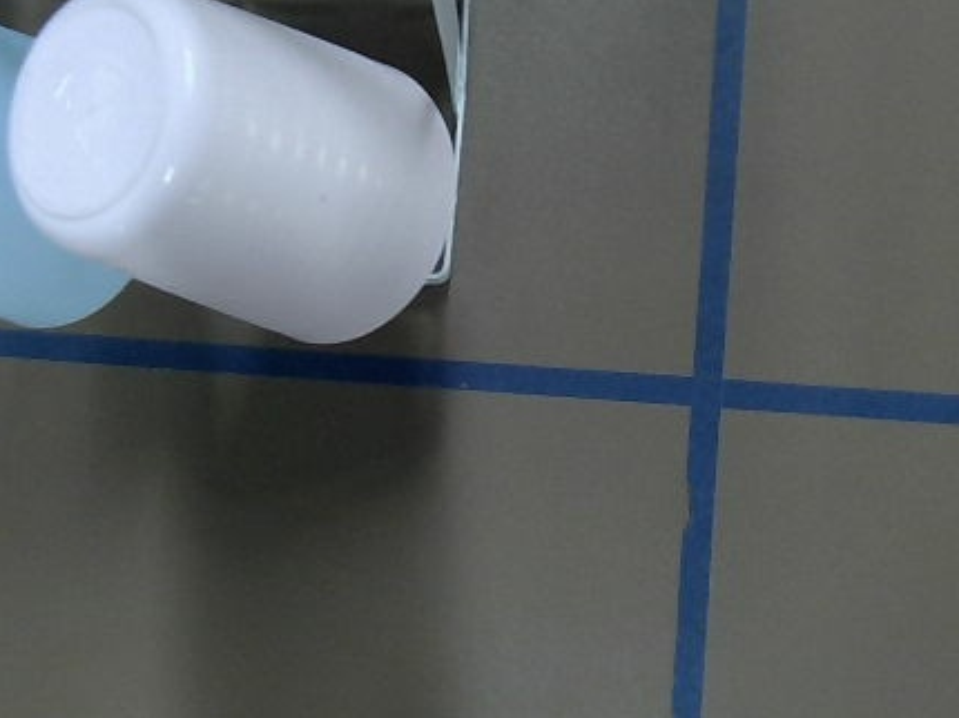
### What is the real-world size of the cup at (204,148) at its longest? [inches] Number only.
3.9

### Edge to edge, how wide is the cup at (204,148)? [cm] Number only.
6.2

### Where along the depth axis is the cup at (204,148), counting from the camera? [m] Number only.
0.200

